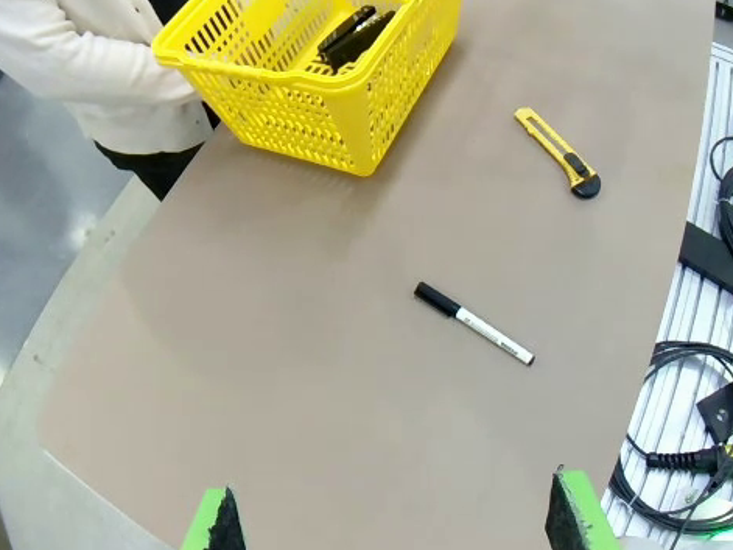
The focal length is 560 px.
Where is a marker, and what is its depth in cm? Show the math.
Location: (433, 298)
Endpoints: (418, 288), (532, 360)
Size in pixels = sqrt((532 - 418)^2 + (360 - 288)^2) = 135 px
True size ≈ 13.3 cm
Depth = focal length * true size / size in pixels = 560 * 13.3 / 135 = 55.2 cm
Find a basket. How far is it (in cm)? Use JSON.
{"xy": [243, 41], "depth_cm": 62.1}
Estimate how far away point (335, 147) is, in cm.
56.8
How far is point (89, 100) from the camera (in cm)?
57.9
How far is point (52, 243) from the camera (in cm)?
188.3
